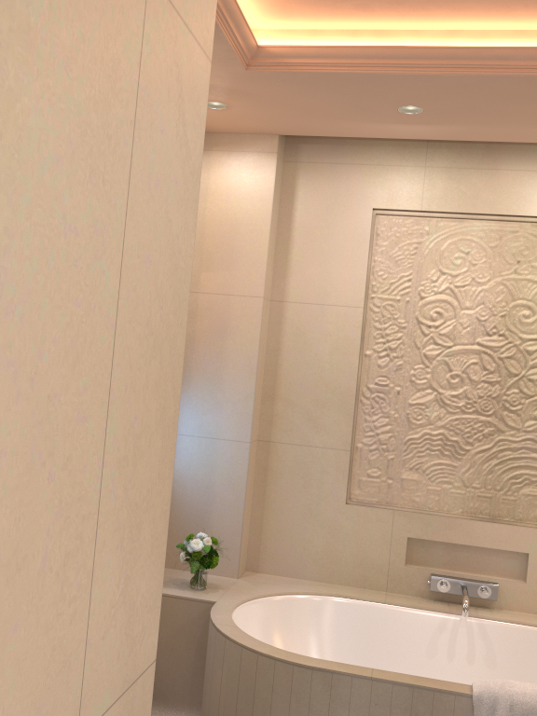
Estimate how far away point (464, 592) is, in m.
3.391
